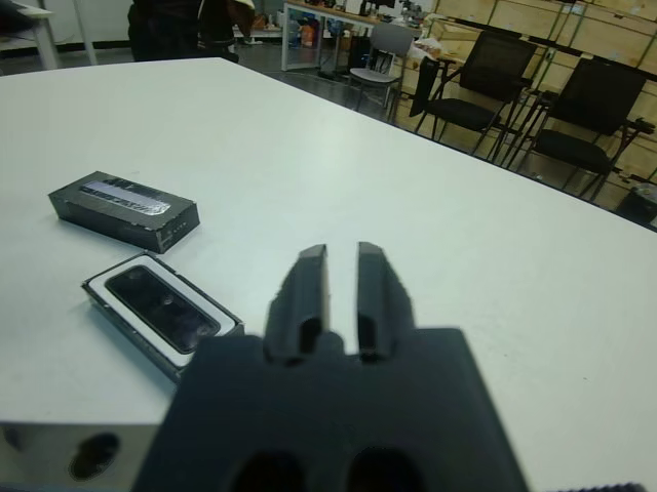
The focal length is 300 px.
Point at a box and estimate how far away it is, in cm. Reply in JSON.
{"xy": [147, 217], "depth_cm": 25.9}
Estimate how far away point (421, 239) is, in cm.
34.6
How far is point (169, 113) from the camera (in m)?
0.49
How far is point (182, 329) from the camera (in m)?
0.19
